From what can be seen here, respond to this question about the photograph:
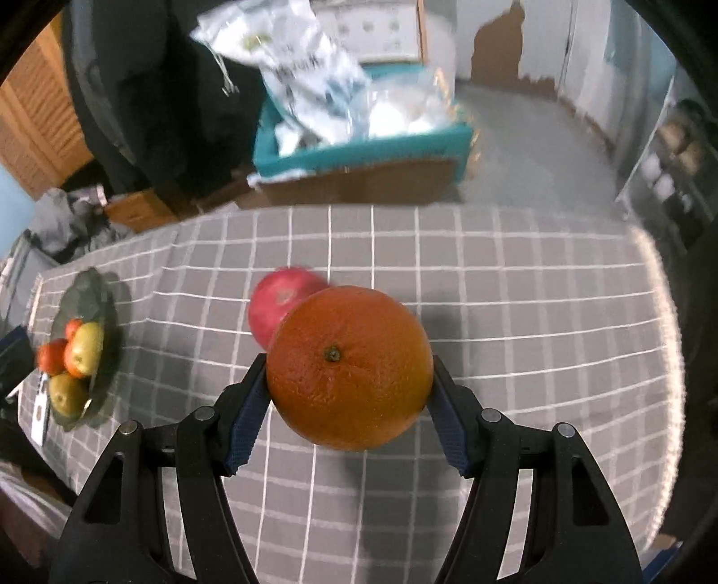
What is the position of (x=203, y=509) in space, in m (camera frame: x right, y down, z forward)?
(-0.031, 0.048, 0.040)

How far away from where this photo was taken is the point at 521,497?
145 millimetres

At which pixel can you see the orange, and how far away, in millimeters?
(349, 366), 86 millimeters

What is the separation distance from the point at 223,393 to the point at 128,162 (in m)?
0.701

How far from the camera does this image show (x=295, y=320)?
0.328 ft

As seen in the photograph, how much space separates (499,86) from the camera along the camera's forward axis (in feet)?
3.431

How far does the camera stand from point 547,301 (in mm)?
211

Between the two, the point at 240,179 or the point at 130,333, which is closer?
the point at 130,333

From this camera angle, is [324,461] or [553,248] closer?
[324,461]

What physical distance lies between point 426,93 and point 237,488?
0.541 metres

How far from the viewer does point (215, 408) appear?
7.6 cm

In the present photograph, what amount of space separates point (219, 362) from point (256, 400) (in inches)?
6.65

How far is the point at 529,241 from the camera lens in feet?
0.730

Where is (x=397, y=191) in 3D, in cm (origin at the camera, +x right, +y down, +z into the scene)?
(8.7, -17.3, 45.6)

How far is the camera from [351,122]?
399 millimetres

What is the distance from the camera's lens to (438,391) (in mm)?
92

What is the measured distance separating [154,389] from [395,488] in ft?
0.784

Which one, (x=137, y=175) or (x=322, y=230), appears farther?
(x=137, y=175)
